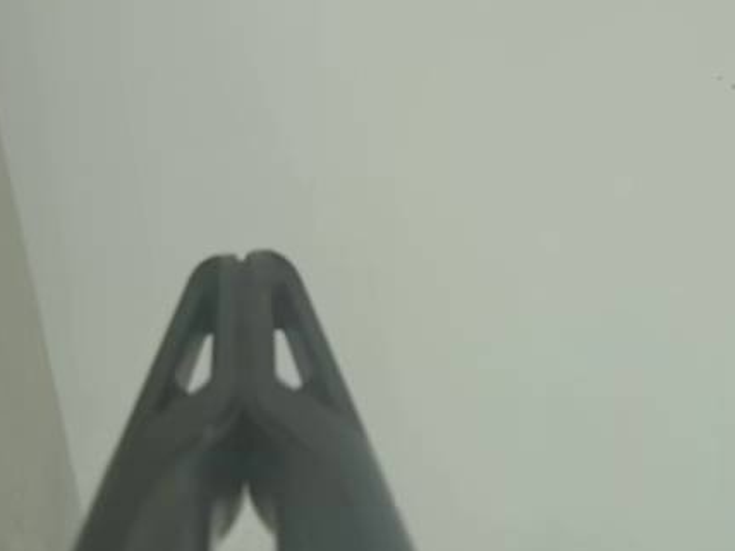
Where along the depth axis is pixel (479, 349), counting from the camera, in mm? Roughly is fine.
797 mm
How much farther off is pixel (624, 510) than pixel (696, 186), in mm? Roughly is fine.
236 mm
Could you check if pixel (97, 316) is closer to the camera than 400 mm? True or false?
False
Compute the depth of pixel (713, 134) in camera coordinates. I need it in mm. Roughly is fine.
679 mm
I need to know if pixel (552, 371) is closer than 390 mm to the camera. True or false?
False
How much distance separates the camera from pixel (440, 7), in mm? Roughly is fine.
592 mm
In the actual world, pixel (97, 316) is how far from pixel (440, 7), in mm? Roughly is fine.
392 mm
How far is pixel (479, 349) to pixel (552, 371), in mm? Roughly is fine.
77 mm
